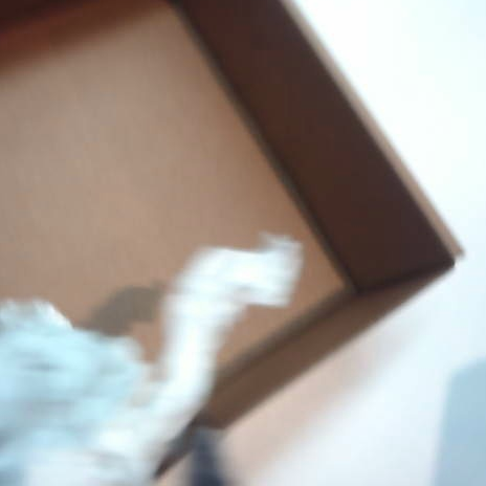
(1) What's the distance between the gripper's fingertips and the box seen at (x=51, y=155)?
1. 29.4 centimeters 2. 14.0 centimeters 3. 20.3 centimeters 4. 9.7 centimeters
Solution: 2
